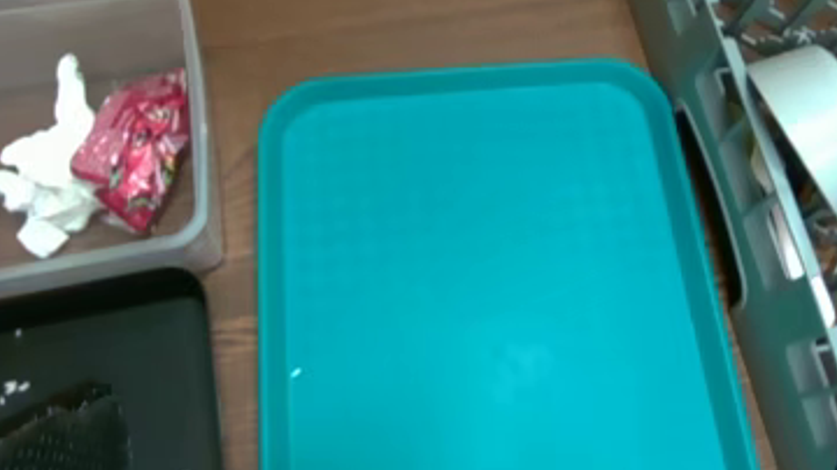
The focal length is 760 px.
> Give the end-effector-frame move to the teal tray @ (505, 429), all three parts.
14 mm to the right, 297 mm down, 284 mm forward
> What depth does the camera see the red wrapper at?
471 mm
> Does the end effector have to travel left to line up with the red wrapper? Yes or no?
Yes
